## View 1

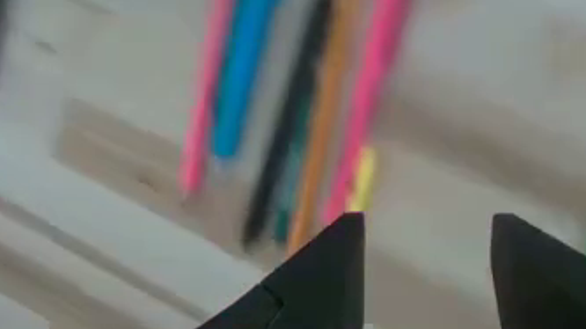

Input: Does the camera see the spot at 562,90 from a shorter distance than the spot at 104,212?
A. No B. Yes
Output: B.
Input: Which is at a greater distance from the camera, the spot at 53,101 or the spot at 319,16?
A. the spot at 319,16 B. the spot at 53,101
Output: B.
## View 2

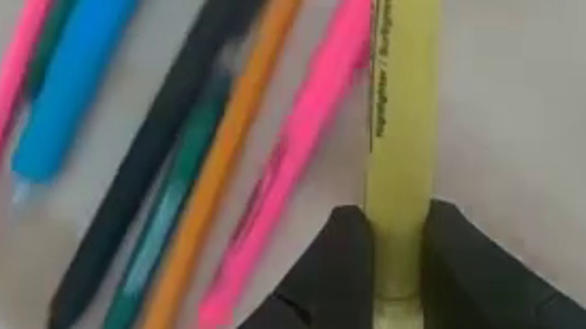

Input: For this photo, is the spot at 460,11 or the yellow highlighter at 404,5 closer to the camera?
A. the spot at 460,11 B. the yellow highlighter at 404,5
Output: B.
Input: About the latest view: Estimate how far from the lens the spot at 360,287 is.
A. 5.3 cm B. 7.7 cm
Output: B.
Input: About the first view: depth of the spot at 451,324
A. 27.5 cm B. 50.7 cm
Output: A.
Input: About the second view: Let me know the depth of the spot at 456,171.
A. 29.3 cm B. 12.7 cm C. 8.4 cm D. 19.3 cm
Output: D.
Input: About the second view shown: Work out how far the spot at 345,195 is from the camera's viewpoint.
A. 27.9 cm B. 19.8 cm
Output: B.
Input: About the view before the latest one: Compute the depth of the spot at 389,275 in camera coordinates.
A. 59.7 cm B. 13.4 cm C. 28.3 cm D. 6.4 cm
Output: C.
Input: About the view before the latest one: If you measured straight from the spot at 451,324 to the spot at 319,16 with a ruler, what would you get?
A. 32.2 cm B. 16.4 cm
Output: B.
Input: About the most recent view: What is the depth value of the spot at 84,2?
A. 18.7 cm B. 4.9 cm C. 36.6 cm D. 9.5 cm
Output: A.
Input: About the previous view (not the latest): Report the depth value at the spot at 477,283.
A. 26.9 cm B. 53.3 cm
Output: A.
